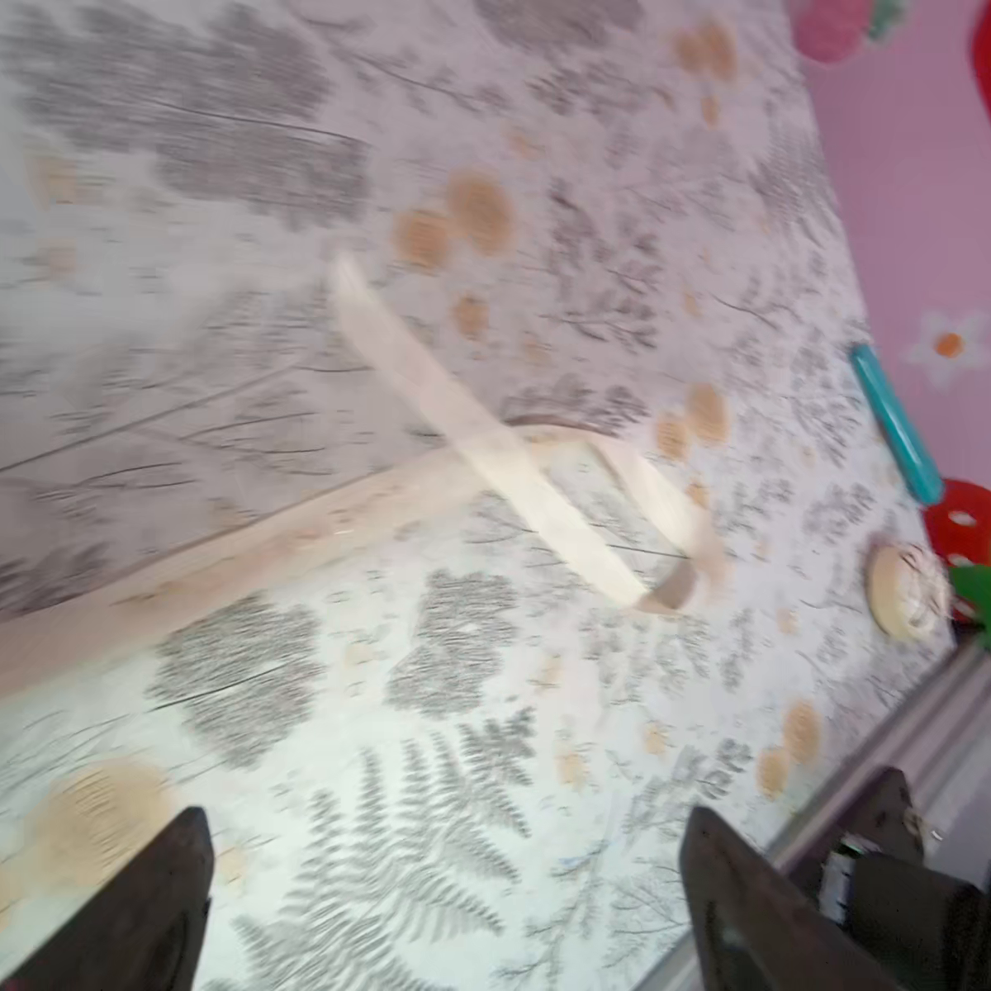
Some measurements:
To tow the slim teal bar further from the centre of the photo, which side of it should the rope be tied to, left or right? Right
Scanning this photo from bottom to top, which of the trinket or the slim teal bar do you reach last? The slim teal bar
